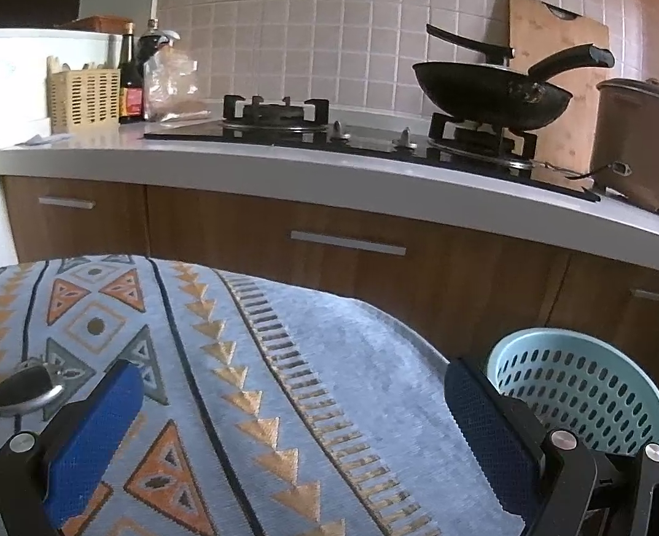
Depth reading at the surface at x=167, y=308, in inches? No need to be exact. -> roughly 12 inches
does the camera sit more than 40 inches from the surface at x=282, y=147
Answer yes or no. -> no
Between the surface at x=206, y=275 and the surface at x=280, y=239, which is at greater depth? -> the surface at x=280, y=239
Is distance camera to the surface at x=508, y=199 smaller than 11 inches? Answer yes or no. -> no
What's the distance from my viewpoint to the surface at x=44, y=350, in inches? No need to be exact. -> roughly 9 inches
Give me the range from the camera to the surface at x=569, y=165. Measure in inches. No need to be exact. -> roughly 32 inches
